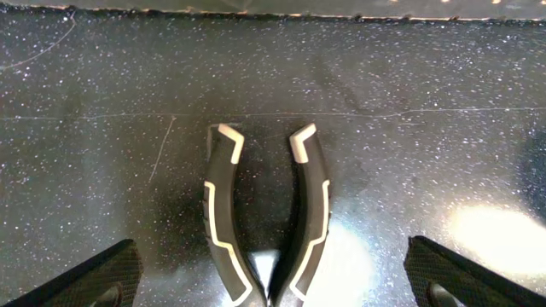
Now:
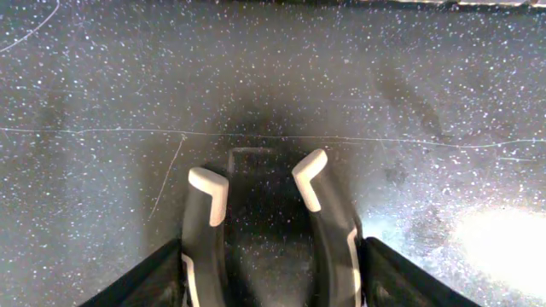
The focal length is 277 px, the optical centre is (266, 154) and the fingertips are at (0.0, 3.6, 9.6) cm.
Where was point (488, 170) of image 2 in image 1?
[393, 132]
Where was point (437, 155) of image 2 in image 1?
[357, 123]
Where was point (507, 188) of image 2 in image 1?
[407, 145]
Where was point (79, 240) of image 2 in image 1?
[96, 200]
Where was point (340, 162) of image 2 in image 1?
[289, 131]
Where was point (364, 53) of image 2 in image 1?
[301, 52]
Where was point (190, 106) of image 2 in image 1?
[177, 95]
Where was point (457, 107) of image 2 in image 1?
[369, 89]
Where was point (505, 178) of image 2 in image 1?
[405, 137]
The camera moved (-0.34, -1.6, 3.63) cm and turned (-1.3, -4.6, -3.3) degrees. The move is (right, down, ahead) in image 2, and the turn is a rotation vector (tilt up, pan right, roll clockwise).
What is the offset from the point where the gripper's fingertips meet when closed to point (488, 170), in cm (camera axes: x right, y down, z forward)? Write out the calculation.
Same point in image 1: (393, 132)
Lens distortion: small
Without the rotation = (393, 132) rotated by (1.3, 4.6, 3.3) degrees = (423, 133)
Shift in x = 423 − 488 = -65 px
Pixels from centre = 423 − 266 = 157 px
Depth = (focal length × move right − pixels from centre × move ahead) / shift = (277 × (-0.34) − 157 × 3.63) / (-65) = (-94.18 − 569.91) / (-65) = -664.09 / (-65) = 10.2 cm
Right of the camera = (x − centre x) × depth / focal length = (488 − 266) × 10.2 / 277 = 8.2 cm
Down from the camera = (y − centre y) × depth / focal length = (170 − 154) × 10.2 / 277 = 0.6 cm
Offset = (right, down, depth) − fingertips = (8.2, 0.6, 10.2) − (0.0, 3.6, 9.6) = (8.2, -3.0, 0.6) cm
Between the fingers? no
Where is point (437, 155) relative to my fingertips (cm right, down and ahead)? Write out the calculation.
Same point in image 1: (357, 123)
Lens distortion: small
Without the rotation = (357, 123) rotated by (1.3, 4.6, 3.3) degrees = (385, 122)
Shift in x = 385 − 437 = -52 px
Pixels from centre = 385 − 266 = 119 px
Depth = (focal length × move right − pixels from centre × move ahead) / shift = (277 × (-0.34) − 119 × 3.63) / (-52) = (-94.18 − 431.97) / (-52) = -526.15 / (-52) = 10.1 cm
Right of the camera = (x − centre x) × depth / focal length = (437 − 266) × 10.1 / 277 = 6.2 cm
Down from the camera = (y − centre y) × depth / focal length = (155 − 154) × 10.1 / 277 = 0.0 cm
Offset = (right, down, depth) − fingertips = (6.2, 0.0, 10.1) − (0.0, 3.6, 9.6) = (6.2, -3.6, 0.5) cm
Between the fingers? no
